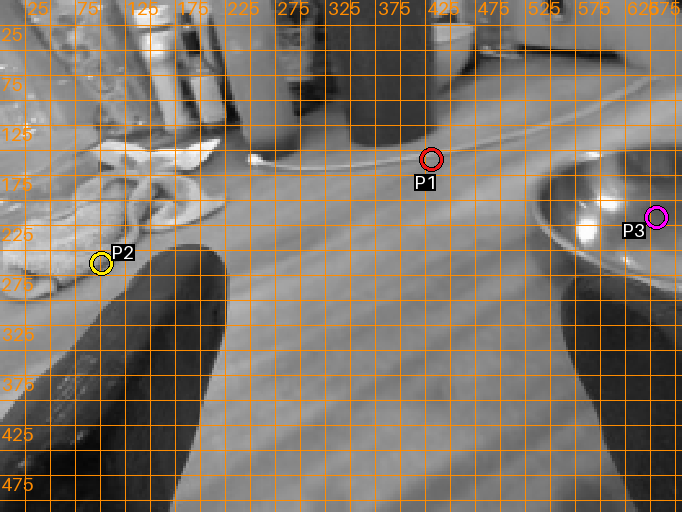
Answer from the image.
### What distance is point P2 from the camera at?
It's 34.1 centimeters away.

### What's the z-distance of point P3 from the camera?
27.3 centimeters.

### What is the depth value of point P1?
Close to 42.1 centimeters.

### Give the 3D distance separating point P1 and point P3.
18.6 centimeters or so.

